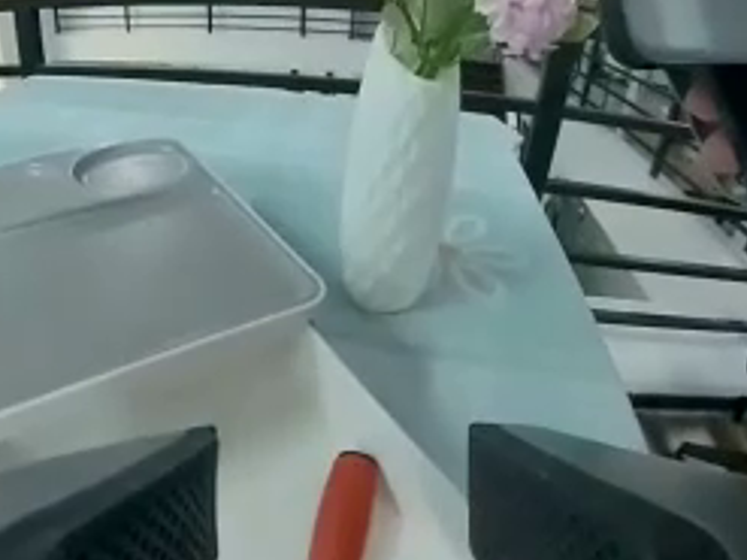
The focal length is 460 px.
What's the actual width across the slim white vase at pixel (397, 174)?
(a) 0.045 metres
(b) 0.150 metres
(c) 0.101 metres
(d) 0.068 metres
d
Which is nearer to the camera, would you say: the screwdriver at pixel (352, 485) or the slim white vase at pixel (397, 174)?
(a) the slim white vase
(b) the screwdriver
b
